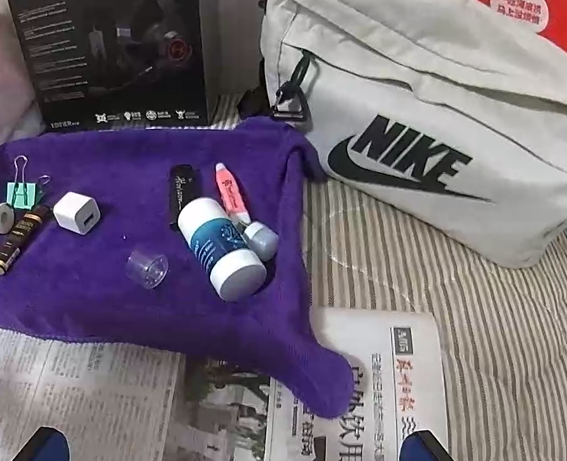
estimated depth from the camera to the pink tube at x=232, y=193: 33.1 centimetres.
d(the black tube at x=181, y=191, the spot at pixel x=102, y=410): 19.3 centimetres.
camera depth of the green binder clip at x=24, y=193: 32.6 centimetres.
